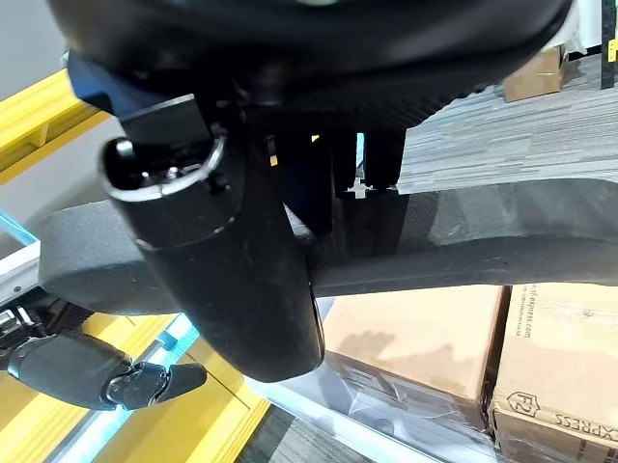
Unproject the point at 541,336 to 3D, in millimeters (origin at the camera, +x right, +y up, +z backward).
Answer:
(294, -120, -366)

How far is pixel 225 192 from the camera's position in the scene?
56mm

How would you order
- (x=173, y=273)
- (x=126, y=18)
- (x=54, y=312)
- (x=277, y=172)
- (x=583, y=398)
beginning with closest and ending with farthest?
1. (x=126, y=18)
2. (x=173, y=273)
3. (x=277, y=172)
4. (x=54, y=312)
5. (x=583, y=398)

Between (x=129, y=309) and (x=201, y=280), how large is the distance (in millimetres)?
61

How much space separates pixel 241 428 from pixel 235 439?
0.095 feet

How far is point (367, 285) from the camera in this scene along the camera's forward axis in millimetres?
99

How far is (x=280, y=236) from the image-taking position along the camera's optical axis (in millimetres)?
72

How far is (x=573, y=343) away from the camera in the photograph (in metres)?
0.339

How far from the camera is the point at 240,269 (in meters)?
0.066

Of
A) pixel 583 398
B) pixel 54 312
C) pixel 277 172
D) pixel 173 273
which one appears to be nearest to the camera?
pixel 173 273

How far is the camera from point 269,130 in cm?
6.4

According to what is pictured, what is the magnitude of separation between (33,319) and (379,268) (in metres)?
0.227

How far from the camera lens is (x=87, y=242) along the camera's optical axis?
0.316 feet

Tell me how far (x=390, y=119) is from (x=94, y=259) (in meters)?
0.097

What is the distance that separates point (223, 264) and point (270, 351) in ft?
0.122

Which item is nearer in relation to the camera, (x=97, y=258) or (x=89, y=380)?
(x=97, y=258)

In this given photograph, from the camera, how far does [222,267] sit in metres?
0.064

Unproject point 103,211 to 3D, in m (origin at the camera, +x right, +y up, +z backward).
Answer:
(-0.068, 0.010, -0.098)

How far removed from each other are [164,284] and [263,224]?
2.6 centimetres

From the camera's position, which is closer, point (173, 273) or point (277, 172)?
point (173, 273)

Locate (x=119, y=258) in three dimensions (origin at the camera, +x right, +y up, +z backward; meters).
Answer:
(-0.059, -0.006, -0.093)

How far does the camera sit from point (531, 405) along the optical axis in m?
0.320
